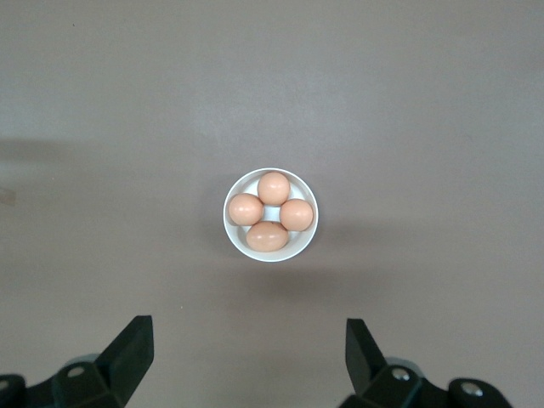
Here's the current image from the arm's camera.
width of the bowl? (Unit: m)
0.121 m

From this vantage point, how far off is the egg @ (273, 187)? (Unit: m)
0.404 m

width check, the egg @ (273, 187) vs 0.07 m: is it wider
No

